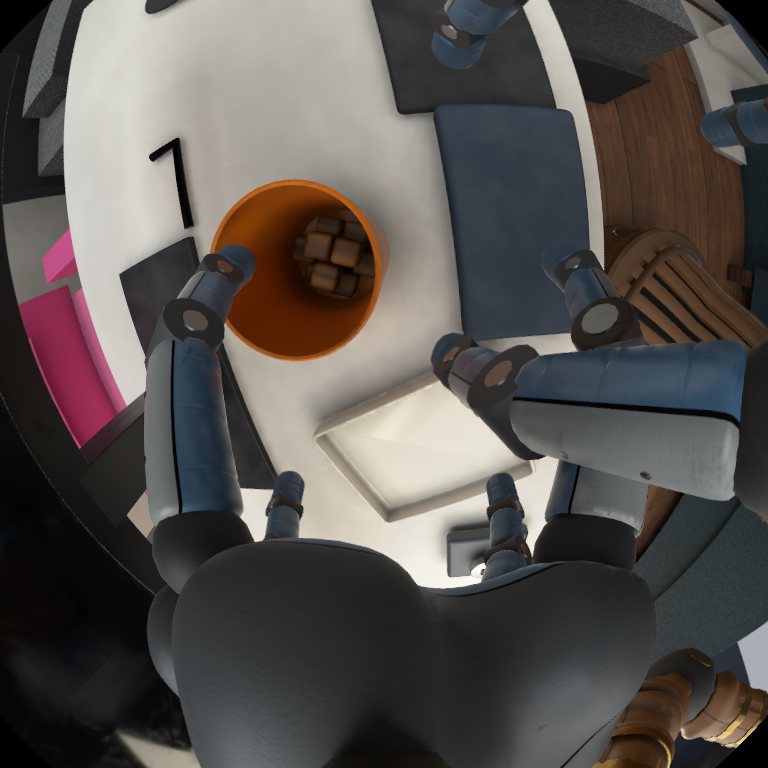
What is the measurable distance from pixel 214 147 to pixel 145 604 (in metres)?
0.423

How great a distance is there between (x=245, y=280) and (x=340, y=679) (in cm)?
14.1

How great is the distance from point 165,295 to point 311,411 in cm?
23.1

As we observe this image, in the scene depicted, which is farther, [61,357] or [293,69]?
[61,357]

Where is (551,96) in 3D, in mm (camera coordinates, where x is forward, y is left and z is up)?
(157, -151, 260)

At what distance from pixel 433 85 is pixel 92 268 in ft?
1.620

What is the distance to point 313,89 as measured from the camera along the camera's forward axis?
0.188m

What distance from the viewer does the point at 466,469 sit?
14.71 inches

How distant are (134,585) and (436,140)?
44.1 centimetres

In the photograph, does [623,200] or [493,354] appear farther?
[623,200]

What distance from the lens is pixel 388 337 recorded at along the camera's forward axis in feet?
1.002

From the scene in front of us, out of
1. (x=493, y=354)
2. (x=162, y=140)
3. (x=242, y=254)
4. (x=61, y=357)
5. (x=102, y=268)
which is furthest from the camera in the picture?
(x=61, y=357)

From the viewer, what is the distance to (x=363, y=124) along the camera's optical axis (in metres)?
0.207

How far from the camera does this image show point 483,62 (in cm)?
15.0

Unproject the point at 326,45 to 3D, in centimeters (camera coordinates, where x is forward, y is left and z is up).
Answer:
(16.0, 5.6, 32.9)

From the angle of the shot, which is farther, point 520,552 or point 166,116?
point 166,116

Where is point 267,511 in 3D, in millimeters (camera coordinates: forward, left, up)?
(183, 78, -86)

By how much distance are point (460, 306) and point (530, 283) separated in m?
0.069

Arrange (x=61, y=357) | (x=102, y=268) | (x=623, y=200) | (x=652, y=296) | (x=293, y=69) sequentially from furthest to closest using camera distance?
(x=623, y=200) → (x=652, y=296) → (x=61, y=357) → (x=102, y=268) → (x=293, y=69)

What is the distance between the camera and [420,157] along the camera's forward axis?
220mm

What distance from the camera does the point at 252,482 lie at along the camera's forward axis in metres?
0.416

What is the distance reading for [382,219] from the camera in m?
0.251

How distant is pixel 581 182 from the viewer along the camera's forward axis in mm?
186
